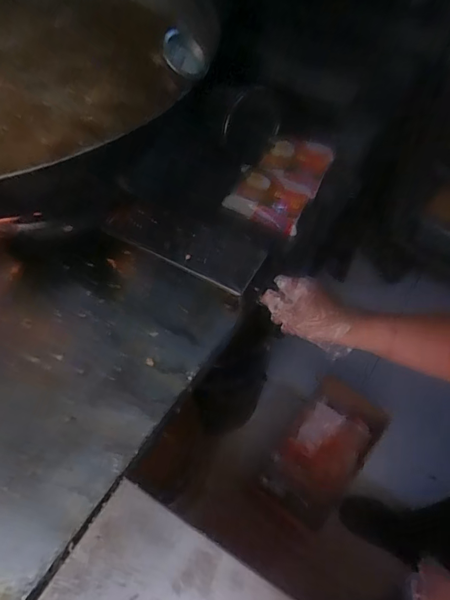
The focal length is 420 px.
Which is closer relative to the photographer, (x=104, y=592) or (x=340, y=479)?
(x=104, y=592)

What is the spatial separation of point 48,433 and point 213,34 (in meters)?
0.660

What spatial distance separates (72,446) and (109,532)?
115mm

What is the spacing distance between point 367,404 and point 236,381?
0.409m

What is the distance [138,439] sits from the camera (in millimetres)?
542

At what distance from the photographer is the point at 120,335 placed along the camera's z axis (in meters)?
0.631

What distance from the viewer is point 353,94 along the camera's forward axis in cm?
89.7

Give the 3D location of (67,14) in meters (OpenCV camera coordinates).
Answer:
(-0.246, -0.447, 0.659)

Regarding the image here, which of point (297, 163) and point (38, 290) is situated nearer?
point (38, 290)

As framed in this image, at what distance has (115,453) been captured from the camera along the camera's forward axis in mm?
527

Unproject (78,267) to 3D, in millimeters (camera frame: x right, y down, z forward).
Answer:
(-247, -55, 707)

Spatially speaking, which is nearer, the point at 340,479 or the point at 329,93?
the point at 329,93

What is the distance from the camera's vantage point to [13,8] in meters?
0.695

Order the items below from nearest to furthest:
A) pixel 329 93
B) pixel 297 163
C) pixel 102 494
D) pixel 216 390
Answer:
pixel 102 494 < pixel 297 163 < pixel 329 93 < pixel 216 390

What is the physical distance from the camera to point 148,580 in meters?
0.448

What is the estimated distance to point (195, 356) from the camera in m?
0.609

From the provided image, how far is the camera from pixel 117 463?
0.519m

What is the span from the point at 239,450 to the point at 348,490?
1.121ft

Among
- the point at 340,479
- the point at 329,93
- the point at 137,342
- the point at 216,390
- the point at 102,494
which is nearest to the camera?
the point at 102,494

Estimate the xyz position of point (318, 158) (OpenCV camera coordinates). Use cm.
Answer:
(17.9, -27.0, 80.3)

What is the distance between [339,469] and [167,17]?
3.945ft

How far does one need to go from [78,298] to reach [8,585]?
0.380 meters

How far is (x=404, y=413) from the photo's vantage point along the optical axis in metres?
1.207
